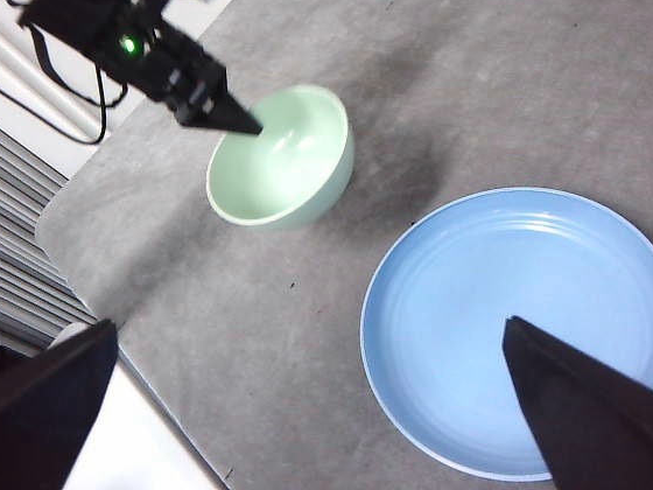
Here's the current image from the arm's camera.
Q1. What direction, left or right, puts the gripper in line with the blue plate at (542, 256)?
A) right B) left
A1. A) right

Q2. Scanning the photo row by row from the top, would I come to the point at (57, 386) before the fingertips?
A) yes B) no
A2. B) no

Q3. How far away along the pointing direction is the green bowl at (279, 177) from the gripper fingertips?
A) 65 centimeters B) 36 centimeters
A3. B) 36 centimeters

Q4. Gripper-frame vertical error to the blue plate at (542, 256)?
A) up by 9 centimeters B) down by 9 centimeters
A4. B) down by 9 centimeters

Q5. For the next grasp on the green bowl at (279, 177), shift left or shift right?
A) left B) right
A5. A) left

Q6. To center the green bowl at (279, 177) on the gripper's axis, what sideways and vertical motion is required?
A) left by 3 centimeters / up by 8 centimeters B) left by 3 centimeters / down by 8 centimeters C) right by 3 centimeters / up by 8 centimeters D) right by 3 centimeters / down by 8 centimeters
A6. B) left by 3 centimeters / down by 8 centimeters

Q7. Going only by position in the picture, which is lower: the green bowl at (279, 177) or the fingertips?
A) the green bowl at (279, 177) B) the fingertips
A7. B) the fingertips

